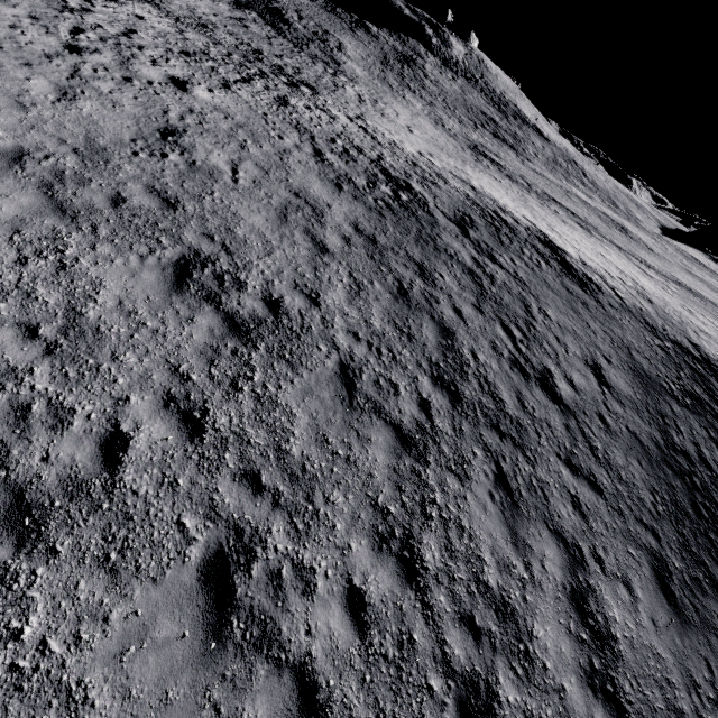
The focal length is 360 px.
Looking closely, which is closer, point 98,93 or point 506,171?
point 98,93

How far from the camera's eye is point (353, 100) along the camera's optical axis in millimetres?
27984

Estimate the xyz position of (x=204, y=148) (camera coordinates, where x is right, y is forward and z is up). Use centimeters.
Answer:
(-469, 1091, 639)

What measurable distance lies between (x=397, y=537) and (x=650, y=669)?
5331mm

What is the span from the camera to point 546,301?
14.2 metres

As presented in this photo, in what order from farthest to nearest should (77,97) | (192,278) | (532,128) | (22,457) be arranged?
(532,128) → (77,97) → (192,278) → (22,457)

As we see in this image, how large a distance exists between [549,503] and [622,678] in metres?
2.92

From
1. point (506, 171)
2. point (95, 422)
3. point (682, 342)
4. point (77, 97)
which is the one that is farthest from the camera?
point (506, 171)

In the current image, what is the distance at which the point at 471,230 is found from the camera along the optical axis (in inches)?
639

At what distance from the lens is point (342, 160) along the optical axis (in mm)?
15312

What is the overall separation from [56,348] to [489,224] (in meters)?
17.7

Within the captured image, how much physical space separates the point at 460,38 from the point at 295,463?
10163 cm

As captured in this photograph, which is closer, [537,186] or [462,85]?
[537,186]

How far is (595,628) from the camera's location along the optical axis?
21.5 feet

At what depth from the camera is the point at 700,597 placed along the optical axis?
7.96 m

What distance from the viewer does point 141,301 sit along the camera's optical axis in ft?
21.8

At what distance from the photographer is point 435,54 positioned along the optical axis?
61.5m

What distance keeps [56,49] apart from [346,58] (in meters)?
38.3

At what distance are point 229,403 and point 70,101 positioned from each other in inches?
390

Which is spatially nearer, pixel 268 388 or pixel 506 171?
pixel 268 388

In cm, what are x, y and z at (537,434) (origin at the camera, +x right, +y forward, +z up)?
(453, 909, -192)

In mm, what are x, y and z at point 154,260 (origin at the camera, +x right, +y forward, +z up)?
(-4179, 7328, 2004)

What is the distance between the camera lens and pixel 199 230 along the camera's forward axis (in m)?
8.46
